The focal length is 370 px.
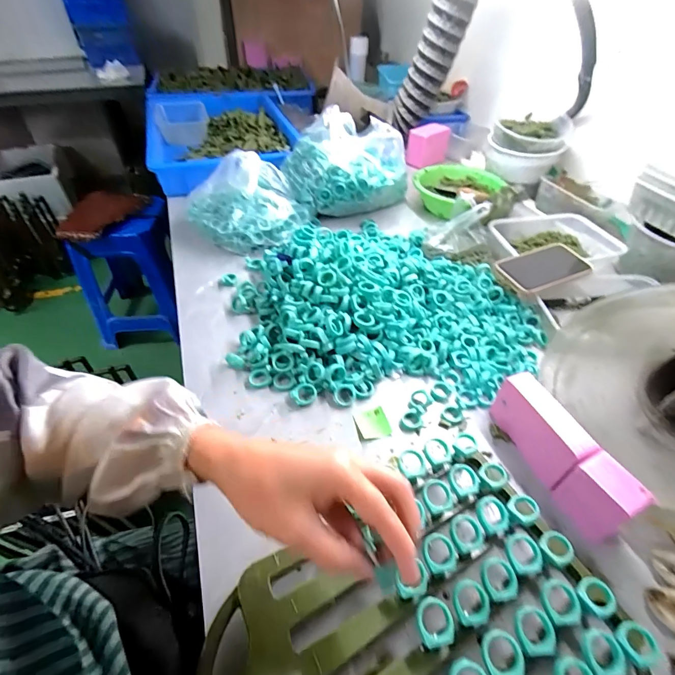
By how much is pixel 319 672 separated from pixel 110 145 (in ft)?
8.417

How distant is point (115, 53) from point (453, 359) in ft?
8.120

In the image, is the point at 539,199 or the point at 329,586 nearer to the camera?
the point at 329,586

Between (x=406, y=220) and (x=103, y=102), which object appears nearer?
(x=406, y=220)

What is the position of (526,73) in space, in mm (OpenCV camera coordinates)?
(559, -784, 1105)

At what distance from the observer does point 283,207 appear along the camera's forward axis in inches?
28.41

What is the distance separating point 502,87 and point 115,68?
173.8 cm

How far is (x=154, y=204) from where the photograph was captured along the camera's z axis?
1.407m

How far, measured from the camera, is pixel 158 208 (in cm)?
139.9

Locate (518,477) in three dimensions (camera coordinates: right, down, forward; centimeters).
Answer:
(20.3, 15.6, 41.7)

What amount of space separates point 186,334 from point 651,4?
973 mm

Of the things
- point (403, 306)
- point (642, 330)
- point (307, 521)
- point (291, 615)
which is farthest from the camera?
point (403, 306)

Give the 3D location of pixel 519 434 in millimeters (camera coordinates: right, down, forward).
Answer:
(213, 114, 437)

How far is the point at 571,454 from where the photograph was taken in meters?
0.368

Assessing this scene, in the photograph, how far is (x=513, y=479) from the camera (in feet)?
1.326

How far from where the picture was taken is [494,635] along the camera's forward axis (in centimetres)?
27.7

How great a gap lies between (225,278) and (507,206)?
55.9 centimetres

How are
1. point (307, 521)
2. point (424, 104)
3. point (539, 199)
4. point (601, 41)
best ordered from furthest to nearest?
point (424, 104) → point (539, 199) → point (601, 41) → point (307, 521)

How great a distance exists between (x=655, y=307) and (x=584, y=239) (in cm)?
48.5

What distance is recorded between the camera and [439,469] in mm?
399

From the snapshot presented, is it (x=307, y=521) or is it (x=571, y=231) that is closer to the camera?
(x=307, y=521)

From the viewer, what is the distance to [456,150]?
1.109 meters

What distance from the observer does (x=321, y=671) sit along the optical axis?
0.265 meters
